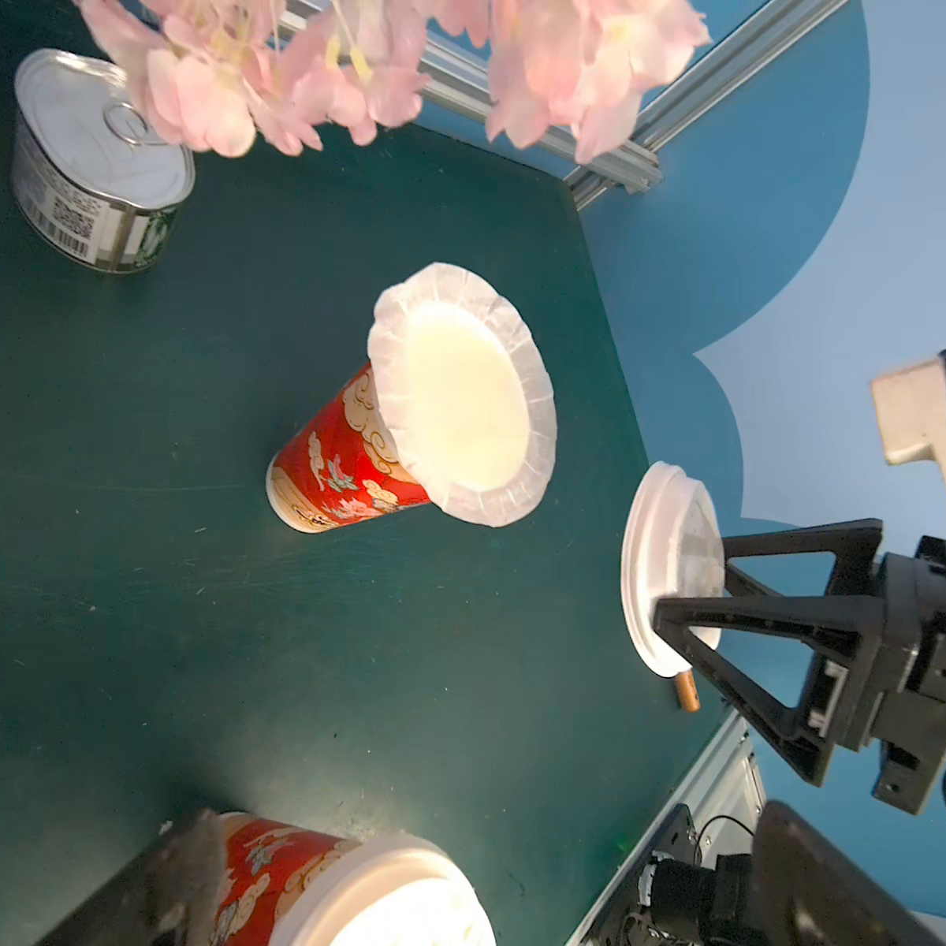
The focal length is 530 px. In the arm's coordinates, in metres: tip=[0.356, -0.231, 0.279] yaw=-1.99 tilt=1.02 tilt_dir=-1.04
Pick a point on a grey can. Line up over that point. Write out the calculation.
Grey can: pixel (100, 182)
Spot straight below the gripper: (146, 726)
Error right in the image ≈ -0.071 m
Error up in the image ≈ 0.241 m
Image right, in the arm's axes = (cos(yaw), sin(yaw)) = (cos(-1.99), sin(-1.99)) = (-0.407, -0.913)
Image up, in the arm's axes = (-sin(yaw), cos(yaw)) = (0.913, -0.407)
Move = error right × image right + error up × image up = -0.071 × (-0.407, -0.913) + 0.241 × (0.913, -0.407) = (0.249, -0.033) m
New position = tip + move = (0.356, -0.231) + (0.249, -0.033) = (0.605, -0.264) m
Distance to move = √(0.249² + (-0.033)²) = 0.251 m
Already lined up (within 0.02 m)? 0.251 ≥ 0.02, so no
